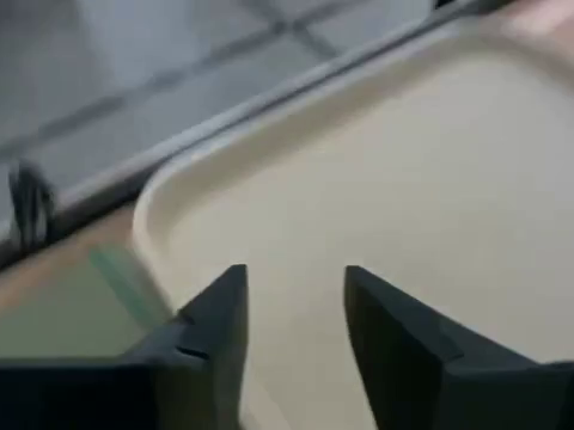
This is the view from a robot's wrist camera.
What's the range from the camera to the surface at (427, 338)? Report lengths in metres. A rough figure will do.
0.07 m.
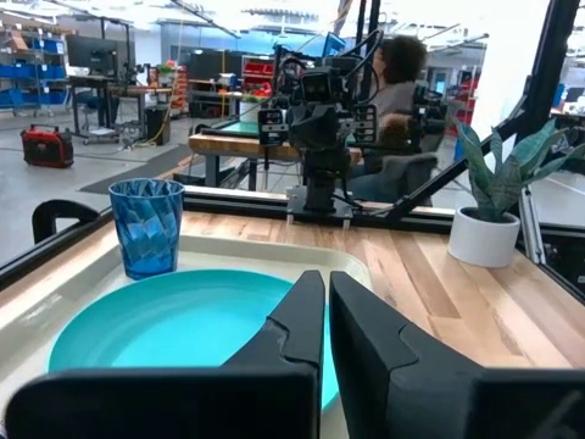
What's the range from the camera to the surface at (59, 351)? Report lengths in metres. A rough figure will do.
0.33 m.
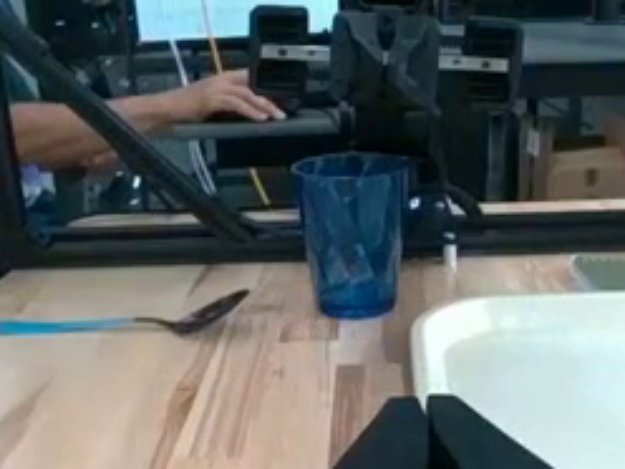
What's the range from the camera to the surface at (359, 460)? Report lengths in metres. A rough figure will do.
0.08 m.
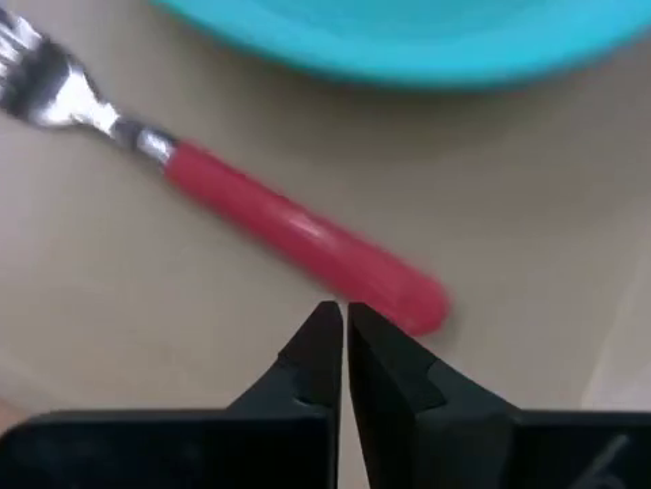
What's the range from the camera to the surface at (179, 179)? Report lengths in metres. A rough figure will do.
0.14 m.
